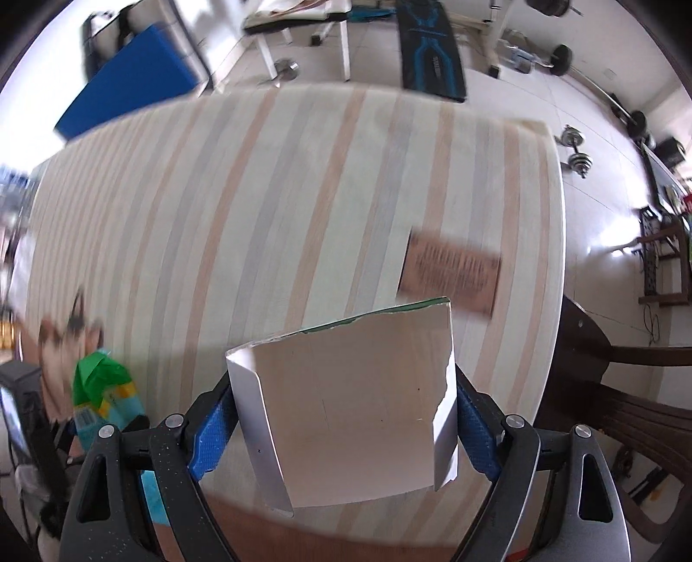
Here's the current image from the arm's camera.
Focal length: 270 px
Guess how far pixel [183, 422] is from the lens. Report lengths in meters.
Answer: 0.069m
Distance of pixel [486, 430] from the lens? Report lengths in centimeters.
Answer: 6.7cm
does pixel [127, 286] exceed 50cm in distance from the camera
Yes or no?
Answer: No
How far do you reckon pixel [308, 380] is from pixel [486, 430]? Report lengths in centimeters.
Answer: 6.0cm
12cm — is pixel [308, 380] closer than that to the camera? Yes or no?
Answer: Yes
